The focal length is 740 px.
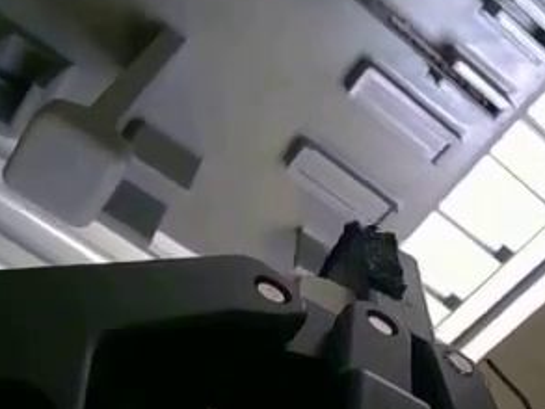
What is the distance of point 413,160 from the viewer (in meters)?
0.356

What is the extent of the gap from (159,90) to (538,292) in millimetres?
224

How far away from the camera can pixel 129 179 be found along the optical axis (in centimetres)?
37.5

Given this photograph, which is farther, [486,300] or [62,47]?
[486,300]

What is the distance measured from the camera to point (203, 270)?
10.6 cm

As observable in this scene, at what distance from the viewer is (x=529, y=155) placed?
14.17 inches

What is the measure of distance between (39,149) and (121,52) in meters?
0.139

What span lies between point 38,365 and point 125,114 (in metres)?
0.185

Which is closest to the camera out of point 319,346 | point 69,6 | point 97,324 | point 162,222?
point 97,324

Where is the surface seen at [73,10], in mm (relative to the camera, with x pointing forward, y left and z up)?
(345, 86, 84)

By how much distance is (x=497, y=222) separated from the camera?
0.377m

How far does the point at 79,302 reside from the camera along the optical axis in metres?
0.088

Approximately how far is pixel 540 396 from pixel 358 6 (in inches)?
48.80

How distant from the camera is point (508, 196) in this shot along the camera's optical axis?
37.0 cm

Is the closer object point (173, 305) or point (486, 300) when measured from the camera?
point (173, 305)

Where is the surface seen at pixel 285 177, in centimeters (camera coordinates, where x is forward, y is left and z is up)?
(36.7, -0.7, 1.3)

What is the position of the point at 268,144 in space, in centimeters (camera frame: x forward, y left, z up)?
(36.0, 0.1, 2.8)

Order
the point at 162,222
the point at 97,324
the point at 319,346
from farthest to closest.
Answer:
1. the point at 162,222
2. the point at 319,346
3. the point at 97,324

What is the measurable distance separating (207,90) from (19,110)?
81mm

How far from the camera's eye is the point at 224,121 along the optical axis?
358 mm

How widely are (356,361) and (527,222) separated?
0.300 metres

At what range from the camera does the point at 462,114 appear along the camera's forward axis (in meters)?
0.343
